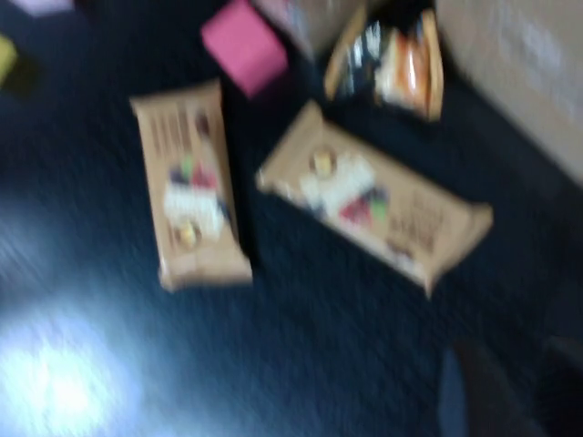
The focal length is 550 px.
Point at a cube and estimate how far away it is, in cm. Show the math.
Pixel: (243, 44)
Edge pixels: (221, 67), (269, 27)
Size in pixels = sqrt((269 - 221)^2 + (67 - 27)^2) = 62 px
Actual size ≈ 4.0 cm
Distance from the camera = focal length * actual size / size in pixels = 550 * 4.0 / 62 = 35.5 cm
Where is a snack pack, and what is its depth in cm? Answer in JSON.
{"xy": [392, 64], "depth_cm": 34.5}
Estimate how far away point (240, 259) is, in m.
0.364
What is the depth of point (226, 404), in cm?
37.7
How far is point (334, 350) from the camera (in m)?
0.367
